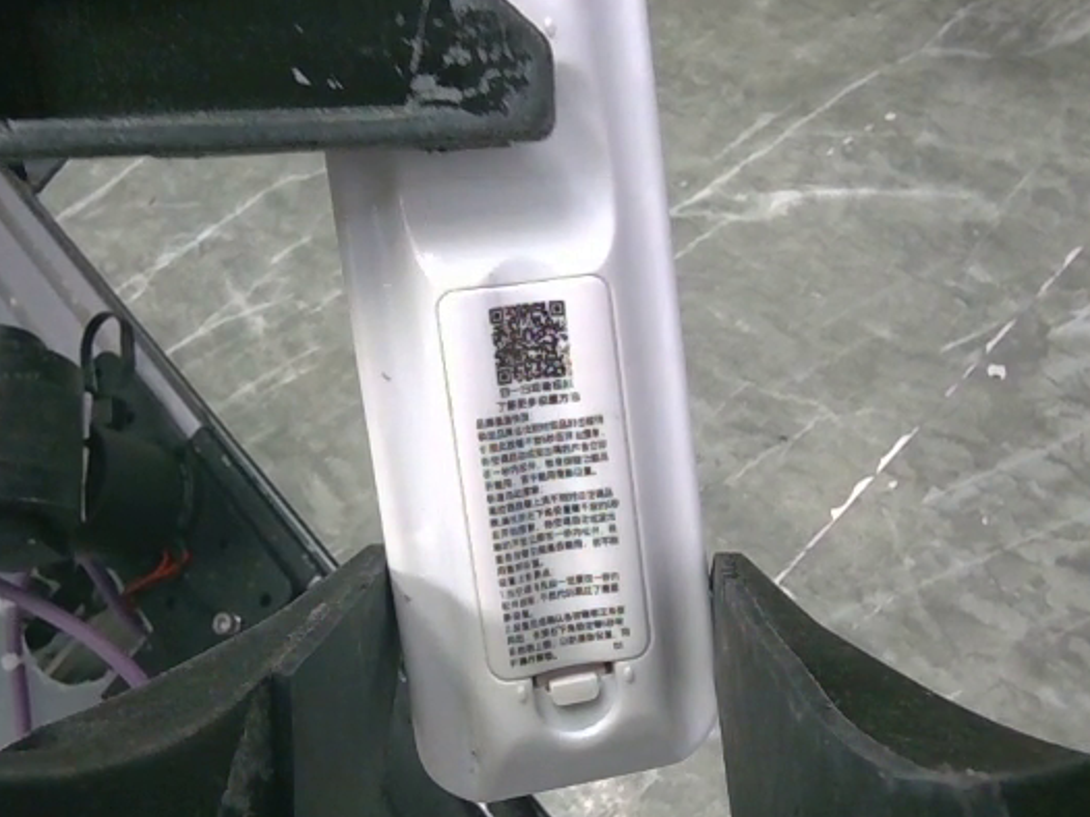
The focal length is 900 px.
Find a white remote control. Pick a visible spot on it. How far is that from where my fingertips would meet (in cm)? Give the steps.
Where the fingertips would meet: pixel (555, 567), depth ≈ 14.9 cm
White remote control: pixel (525, 231), depth ≈ 12.2 cm
Ahead = object depth − fingertip depth = 12.2 − 14.9 = -2.7 cm
Right of the fingertips ≈ -0.3 cm
Down from the fingertips ≈ -4.9 cm
Total distance = √(ahead² + right² + down²) = √((-2.7)² + (-0.3)² + (-4.9)²) = 5.6 cm
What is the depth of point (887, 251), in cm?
38.4
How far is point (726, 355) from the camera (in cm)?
39.5
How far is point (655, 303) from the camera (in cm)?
12.9
